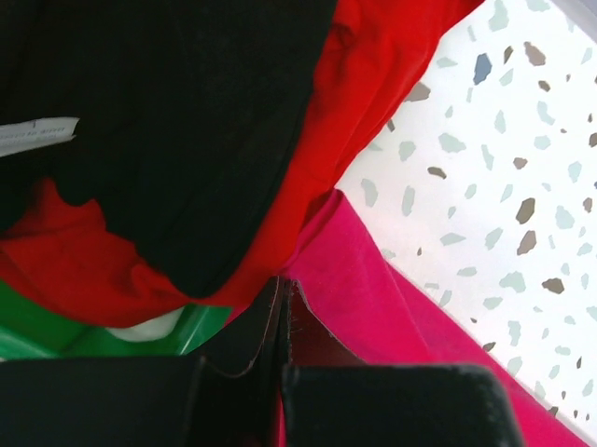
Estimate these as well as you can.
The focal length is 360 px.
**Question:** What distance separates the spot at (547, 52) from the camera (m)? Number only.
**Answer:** 0.25

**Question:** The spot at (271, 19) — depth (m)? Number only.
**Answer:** 0.14

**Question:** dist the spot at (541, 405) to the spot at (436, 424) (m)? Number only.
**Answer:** 0.31

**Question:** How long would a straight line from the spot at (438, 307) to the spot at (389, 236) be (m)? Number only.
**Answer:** 0.06

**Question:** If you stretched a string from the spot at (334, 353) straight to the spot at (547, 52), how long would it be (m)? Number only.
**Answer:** 0.28

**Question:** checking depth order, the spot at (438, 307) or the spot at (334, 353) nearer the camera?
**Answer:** spot at (334, 353)

